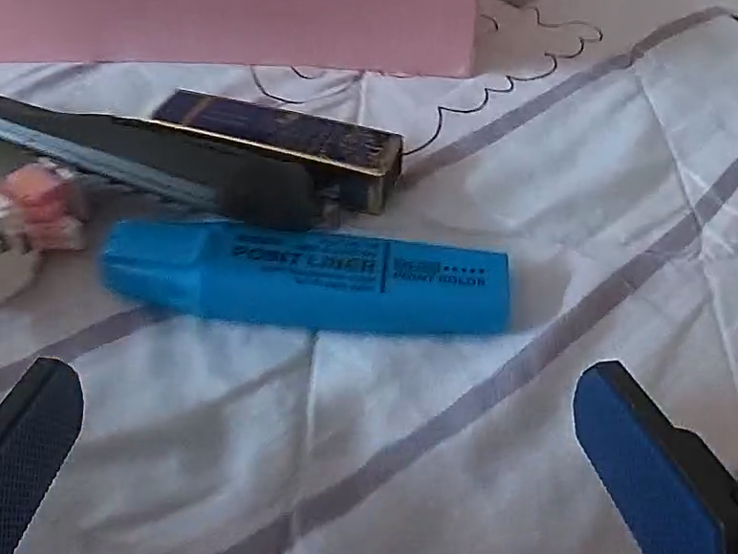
Determine the physical width of the blue marker. Answer in inches. Reply in plain English. Answer: Something like 0.8 inches.
The blue marker — depth (inches)? Reply in plain English. Answer: 5.2 inches from the camera.
